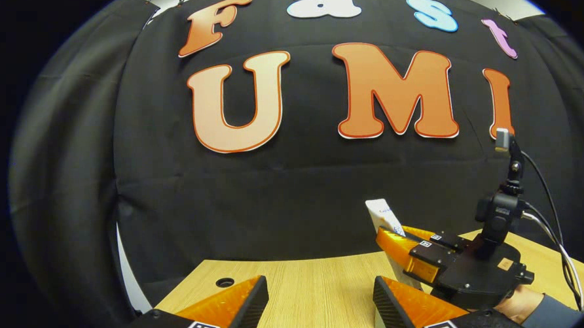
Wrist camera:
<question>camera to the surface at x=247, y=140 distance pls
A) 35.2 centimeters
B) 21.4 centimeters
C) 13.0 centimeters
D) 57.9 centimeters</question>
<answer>D</answer>
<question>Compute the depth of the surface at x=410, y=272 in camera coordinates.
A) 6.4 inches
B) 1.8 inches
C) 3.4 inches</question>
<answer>A</answer>
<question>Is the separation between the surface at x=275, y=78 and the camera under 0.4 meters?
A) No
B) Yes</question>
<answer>A</answer>
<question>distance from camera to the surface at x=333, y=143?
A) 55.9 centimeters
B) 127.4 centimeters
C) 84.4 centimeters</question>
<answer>A</answer>
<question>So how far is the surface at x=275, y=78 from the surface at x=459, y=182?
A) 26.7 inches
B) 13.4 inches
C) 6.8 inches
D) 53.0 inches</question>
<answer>A</answer>
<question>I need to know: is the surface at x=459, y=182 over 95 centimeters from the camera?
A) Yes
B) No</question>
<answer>B</answer>
